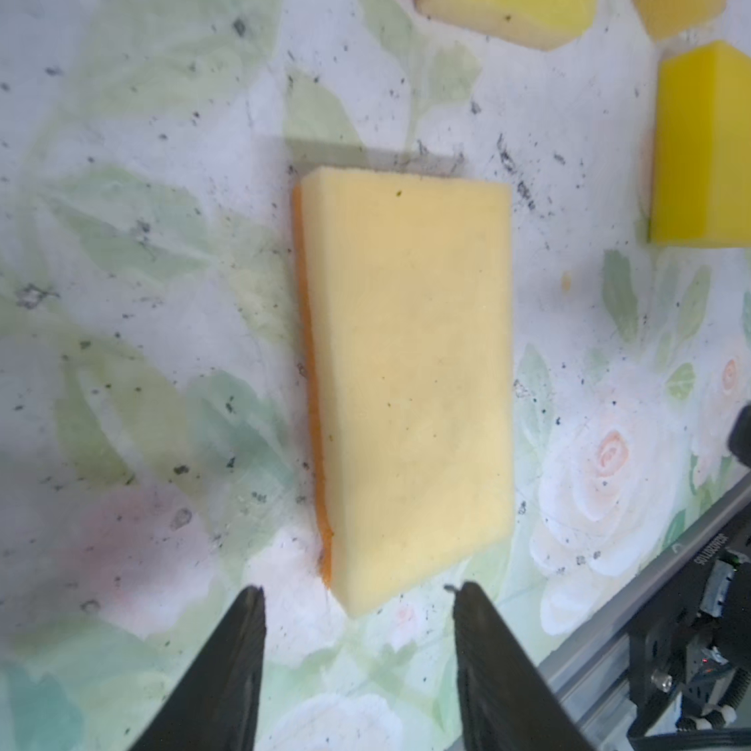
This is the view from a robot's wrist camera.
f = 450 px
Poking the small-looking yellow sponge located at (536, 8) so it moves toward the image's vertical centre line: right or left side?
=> right
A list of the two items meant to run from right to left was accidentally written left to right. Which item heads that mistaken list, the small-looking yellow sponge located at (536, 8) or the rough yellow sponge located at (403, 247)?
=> the rough yellow sponge
